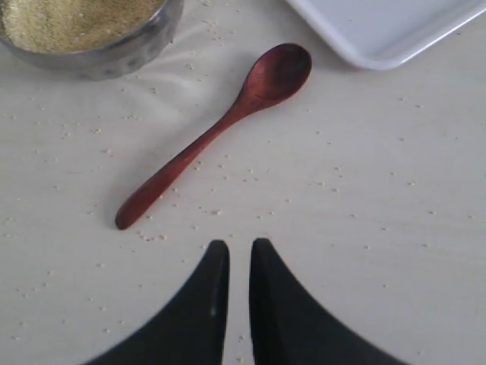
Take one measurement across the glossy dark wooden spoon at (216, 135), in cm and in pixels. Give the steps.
True size ≈ 18.1 cm
Opposite edges: (124, 229), (304, 48)
Apparent size = √((304 − 124)² + (229 − 48)²) = 255 px
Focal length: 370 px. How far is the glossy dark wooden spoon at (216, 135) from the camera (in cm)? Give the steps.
Depth = focal length × true size / apparent size = 370 × 18.1 / 255 = 26.3 cm
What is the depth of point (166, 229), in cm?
25.1
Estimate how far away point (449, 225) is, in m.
0.241
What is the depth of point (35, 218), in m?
0.260
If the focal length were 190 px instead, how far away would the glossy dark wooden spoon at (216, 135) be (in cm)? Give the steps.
Depth = focal length × true size / apparent size = 190 × 18.1 / 255 = 13.5 cm
